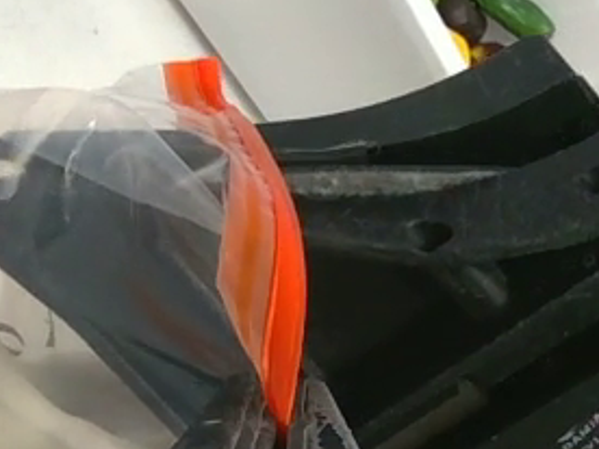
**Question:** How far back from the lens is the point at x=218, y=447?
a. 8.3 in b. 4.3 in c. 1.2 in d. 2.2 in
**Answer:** b

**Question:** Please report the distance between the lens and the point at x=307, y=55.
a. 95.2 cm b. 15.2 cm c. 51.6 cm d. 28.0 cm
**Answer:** c

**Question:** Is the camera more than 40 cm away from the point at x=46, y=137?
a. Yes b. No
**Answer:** b

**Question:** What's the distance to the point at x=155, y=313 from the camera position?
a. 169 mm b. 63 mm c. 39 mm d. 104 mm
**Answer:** a

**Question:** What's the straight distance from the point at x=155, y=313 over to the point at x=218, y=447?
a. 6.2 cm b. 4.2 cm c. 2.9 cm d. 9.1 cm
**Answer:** a

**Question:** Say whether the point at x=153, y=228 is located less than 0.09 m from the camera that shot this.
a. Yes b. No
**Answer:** b

